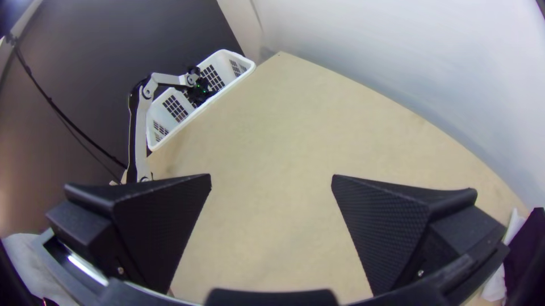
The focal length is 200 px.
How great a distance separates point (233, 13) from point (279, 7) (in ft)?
2.040

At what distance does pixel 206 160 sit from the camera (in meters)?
0.540

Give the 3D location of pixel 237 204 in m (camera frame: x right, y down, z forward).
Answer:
(-0.082, 0.172, 0.423)

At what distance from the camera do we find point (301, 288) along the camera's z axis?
267 mm

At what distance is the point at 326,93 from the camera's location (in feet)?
1.780

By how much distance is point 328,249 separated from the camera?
301 millimetres

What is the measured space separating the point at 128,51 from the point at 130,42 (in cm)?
7.2

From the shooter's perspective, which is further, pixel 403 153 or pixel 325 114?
pixel 325 114

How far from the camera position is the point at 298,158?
0.446 m

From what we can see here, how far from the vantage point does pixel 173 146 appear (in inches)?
25.00

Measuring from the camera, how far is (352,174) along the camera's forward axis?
1.235ft

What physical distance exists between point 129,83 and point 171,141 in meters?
1.016

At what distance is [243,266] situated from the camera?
32.6cm

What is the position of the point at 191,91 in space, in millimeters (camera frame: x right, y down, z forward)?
(-350, -164, 772)

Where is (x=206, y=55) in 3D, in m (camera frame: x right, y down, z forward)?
(-0.559, -0.623, 1.489)

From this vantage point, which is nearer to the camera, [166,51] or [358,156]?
[358,156]

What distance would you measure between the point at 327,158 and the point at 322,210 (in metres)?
0.120

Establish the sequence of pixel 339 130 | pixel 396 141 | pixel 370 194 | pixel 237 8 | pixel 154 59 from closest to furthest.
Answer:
pixel 370 194
pixel 396 141
pixel 339 130
pixel 237 8
pixel 154 59

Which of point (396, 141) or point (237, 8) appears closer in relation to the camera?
point (396, 141)

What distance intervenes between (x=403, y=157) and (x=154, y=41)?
161.2 centimetres

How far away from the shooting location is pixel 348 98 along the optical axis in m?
0.504

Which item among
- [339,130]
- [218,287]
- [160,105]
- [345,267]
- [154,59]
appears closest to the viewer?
[345,267]

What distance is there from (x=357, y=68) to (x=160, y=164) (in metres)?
0.798
